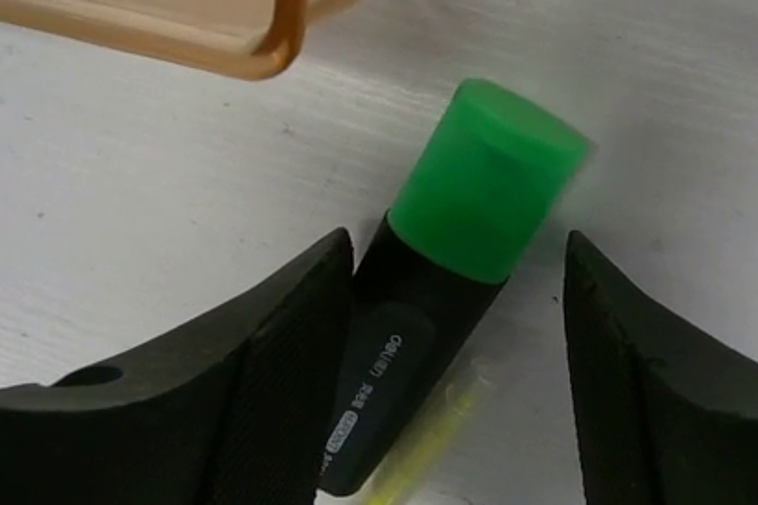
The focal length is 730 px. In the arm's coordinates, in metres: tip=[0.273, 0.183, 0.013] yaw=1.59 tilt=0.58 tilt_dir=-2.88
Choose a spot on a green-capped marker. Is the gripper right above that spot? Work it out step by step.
Green-capped marker: at (500, 157)
Where the gripper would land: (456, 249)
Gap right in the picture ≈ 0.010 m
Gap up in the picture ≈ 0.024 m
Picture right, in the arm's axes = (cos(yaw), sin(yaw)) = (cos(1.59), sin(1.59)) = (-0.019, 1.000)
Picture up, in the arm's axes = (-sin(yaw), cos(yaw)) = (-1.000, -0.019)
Move = gap right × picture right + gap up × picture up = 0.010 × (-0.019, 1.000) + 0.024 × (-1.000, -0.019) = (-0.024, 0.010) m
Goal = tip + move = (0.273, 0.183) + (-0.024, 0.010) = (0.249, 0.193) m
Distance to move = √((-0.024)² + 0.010²) = 0.026 m
Lined up (within 0.02 m)? 0.026 ≥ 0.02, so no
